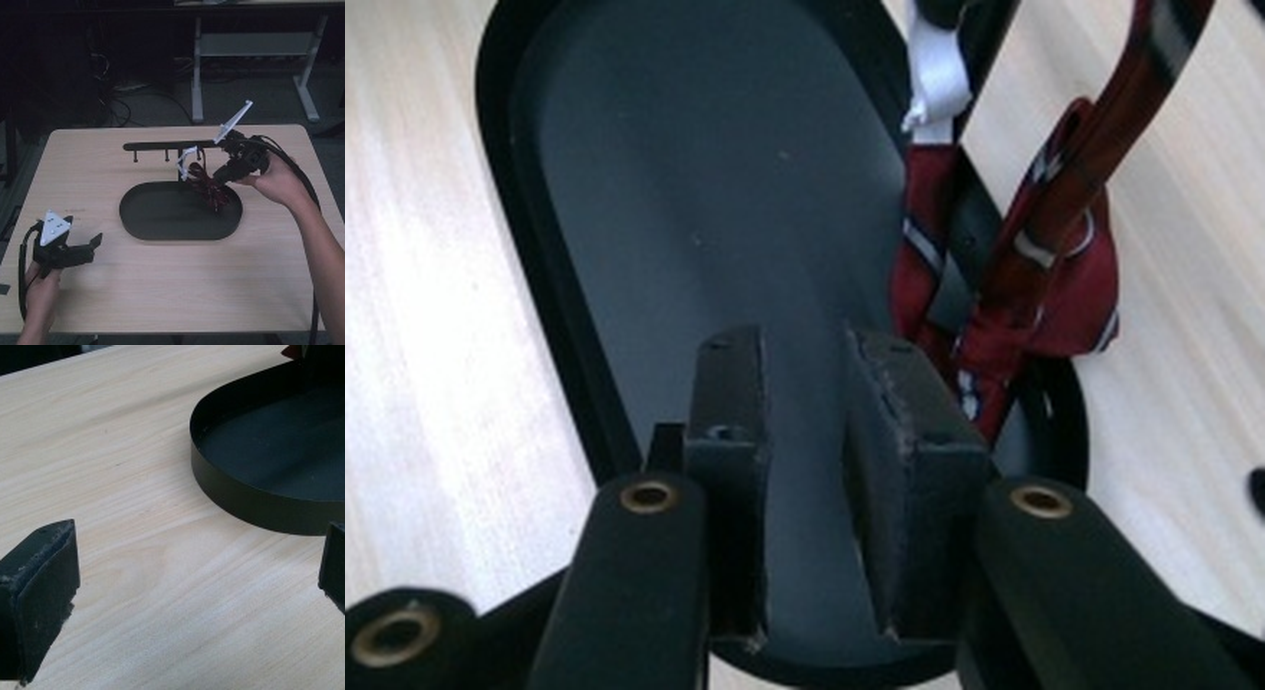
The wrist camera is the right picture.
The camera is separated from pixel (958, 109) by 186 millimeters.
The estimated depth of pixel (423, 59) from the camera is 287 millimeters.
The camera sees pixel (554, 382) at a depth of 257 millimeters.
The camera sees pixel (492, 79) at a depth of 269 millimeters.
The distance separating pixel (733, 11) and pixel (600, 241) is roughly 113 millimeters.
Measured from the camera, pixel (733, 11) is 289 millimeters away.
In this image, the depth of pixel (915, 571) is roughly 77 millimeters.
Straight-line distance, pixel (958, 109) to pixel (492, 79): 189 millimeters.
